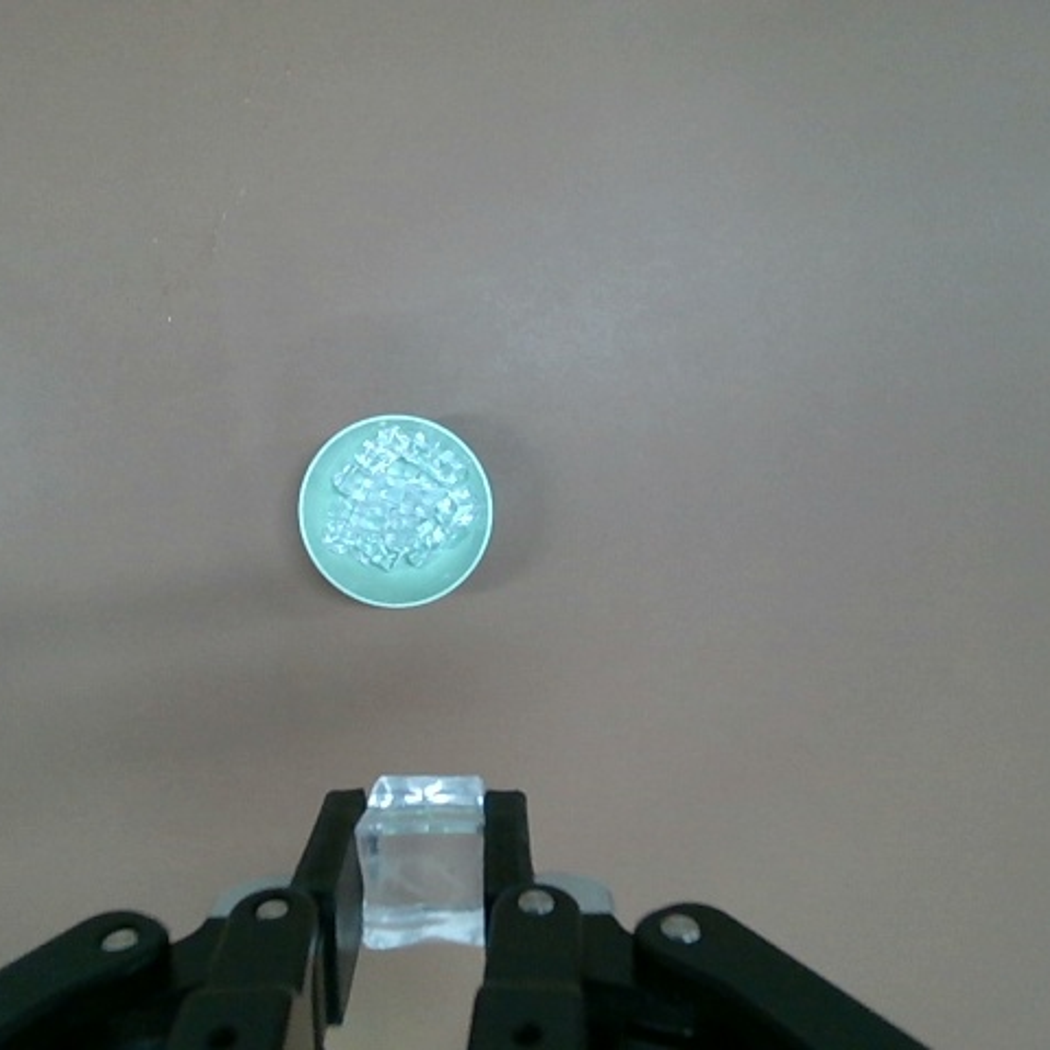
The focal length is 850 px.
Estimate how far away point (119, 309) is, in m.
0.61
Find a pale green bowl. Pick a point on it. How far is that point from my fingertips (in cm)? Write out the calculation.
Where the fingertips would meet: at (423, 836), depth ≈ 16.4 cm
Pale green bowl: at (399, 589), depth ≈ 61.0 cm
Ahead = object depth - fingertip depth = 61.0 - 16.4 = 44.6 cm
Right of the fingertips ≈ -4.7 cm
Down from the fingertips ≈ -1.6 cm
Distance = √(ahead² + right² + down²) = √(44.6² + (-4.7)² + (-1.6)²) = 44.9 cm
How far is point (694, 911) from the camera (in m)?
0.11
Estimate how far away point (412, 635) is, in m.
0.64
